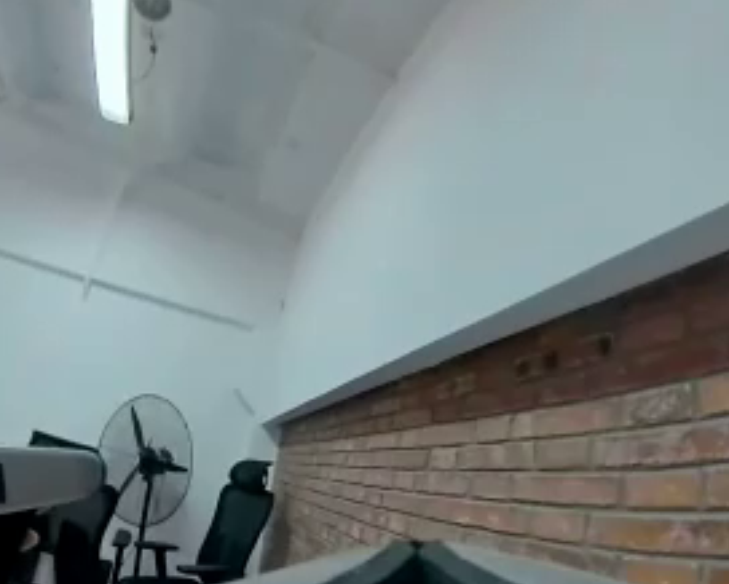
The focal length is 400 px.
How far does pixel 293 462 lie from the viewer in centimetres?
219.5

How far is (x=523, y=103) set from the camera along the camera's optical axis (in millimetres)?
807

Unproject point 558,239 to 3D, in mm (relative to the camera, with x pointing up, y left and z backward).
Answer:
(86, -294, -576)

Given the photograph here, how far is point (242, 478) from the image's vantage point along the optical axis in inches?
79.34

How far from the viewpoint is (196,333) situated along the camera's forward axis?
9.703 ft

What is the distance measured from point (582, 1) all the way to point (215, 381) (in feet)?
9.637

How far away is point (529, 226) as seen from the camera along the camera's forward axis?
2.164 ft

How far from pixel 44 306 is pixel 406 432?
286.2cm

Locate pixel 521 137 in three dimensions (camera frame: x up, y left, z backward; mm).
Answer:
(323, -313, -776)

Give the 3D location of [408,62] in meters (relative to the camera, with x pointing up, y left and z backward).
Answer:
(1.204, -0.206, -2.004)

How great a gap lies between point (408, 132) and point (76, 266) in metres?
2.667

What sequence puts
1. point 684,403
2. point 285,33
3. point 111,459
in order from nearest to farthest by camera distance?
point 684,403 < point 285,33 < point 111,459

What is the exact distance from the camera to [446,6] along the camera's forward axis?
171.7 centimetres

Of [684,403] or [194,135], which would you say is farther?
[194,135]

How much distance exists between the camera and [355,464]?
1.375 meters

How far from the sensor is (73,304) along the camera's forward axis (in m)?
2.682

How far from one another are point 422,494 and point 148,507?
2.105 m

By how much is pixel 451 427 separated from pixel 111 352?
8.757ft

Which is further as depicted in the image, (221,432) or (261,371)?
(261,371)

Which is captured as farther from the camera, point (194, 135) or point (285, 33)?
point (194, 135)

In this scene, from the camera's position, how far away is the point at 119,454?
7.403 ft

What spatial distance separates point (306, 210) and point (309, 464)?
217.1 centimetres

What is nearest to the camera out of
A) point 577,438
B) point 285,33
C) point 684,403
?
point 684,403
